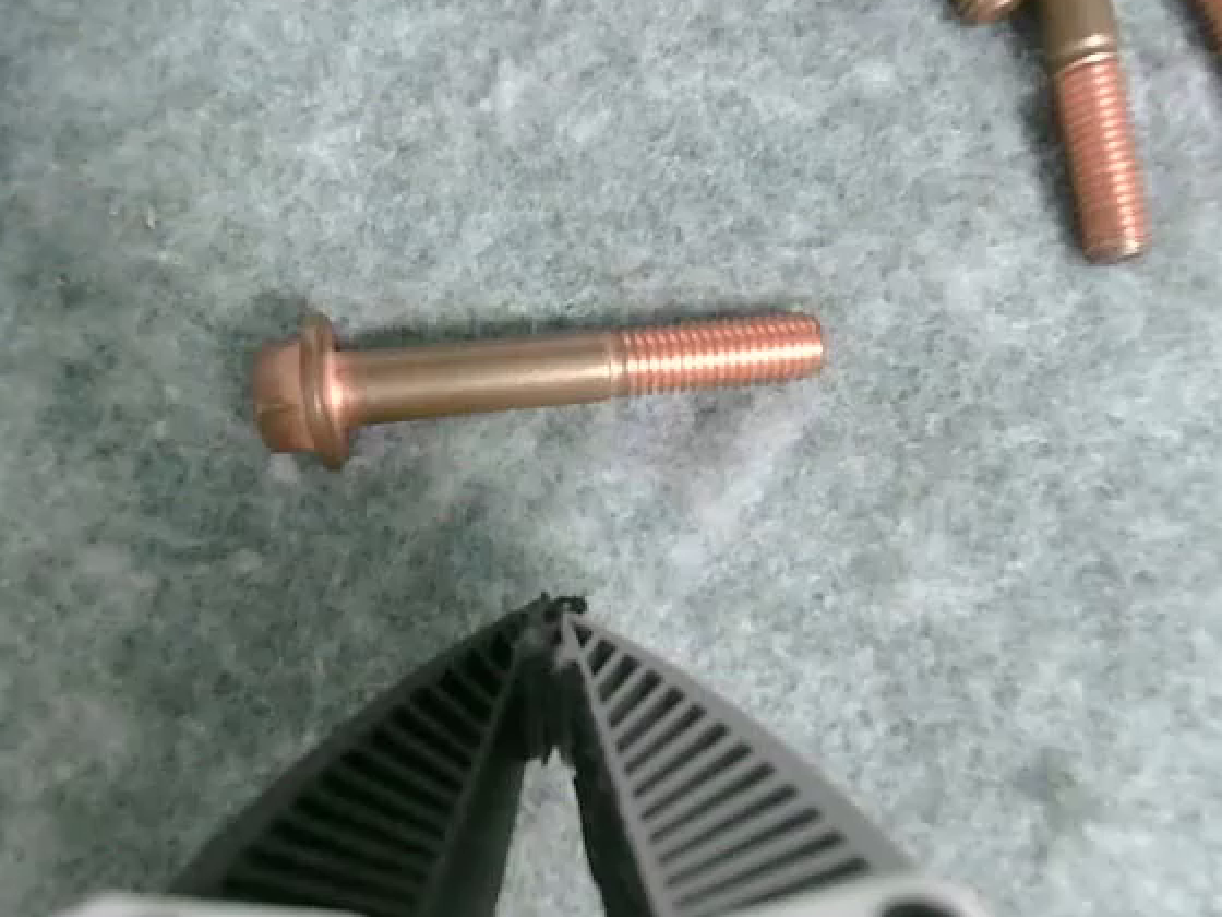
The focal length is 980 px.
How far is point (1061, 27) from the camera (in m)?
0.14
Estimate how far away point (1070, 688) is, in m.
0.13
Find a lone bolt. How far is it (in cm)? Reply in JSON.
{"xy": [535, 376], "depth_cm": 12.7}
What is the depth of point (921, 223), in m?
0.14
